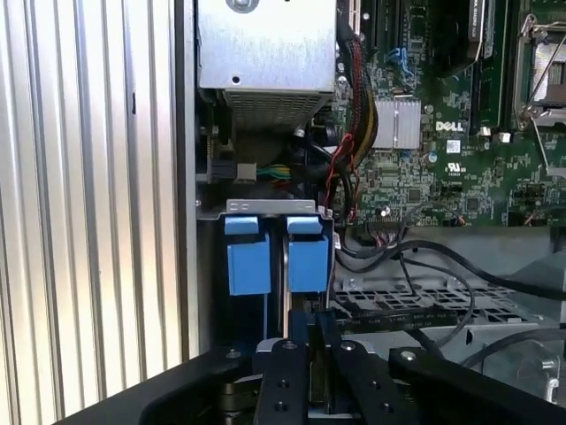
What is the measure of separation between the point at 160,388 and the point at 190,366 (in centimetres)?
1.2

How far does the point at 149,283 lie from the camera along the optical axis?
1.069 feet

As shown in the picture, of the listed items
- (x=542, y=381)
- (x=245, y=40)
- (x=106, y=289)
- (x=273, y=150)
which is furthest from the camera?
(x=106, y=289)

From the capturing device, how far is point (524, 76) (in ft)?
1.043

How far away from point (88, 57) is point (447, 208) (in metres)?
0.347

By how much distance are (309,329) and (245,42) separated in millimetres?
126

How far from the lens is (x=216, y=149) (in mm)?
193

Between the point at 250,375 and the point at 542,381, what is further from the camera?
the point at 542,381

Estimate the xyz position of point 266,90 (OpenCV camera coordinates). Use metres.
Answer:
(-0.007, -0.058, 0.160)

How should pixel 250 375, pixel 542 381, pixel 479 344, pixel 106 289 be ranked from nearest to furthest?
pixel 250 375
pixel 542 381
pixel 479 344
pixel 106 289

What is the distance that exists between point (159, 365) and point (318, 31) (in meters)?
0.314

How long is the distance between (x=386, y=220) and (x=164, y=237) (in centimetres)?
20.6

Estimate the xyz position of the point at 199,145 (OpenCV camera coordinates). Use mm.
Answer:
(-41, -35, 173)

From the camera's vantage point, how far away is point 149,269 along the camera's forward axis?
1.066 feet

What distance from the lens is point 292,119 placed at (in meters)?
0.235

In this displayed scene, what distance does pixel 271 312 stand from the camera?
8.05 inches

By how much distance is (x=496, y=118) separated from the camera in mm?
291

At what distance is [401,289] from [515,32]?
0.253 metres

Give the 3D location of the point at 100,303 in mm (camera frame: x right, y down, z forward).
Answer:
(-168, 79, 321)

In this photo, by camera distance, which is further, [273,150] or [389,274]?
[389,274]

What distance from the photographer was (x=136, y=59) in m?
0.308

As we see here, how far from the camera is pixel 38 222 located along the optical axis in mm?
308
